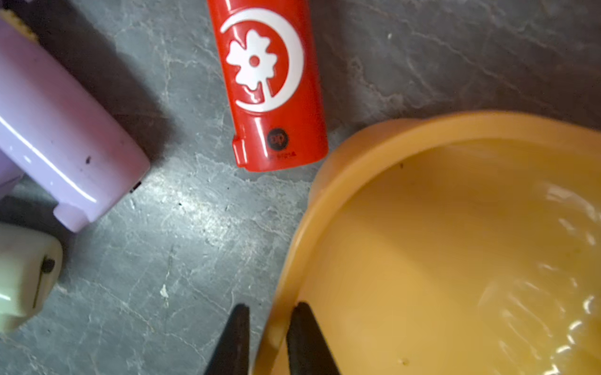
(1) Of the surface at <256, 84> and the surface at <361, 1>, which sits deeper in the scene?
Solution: The surface at <361, 1>
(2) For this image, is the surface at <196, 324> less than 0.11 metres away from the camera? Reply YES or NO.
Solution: NO
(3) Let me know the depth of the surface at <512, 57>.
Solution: 0.138 metres
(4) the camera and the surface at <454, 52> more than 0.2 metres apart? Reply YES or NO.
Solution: NO
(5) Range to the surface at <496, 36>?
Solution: 0.134 metres
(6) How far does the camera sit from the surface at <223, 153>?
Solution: 0.145 metres
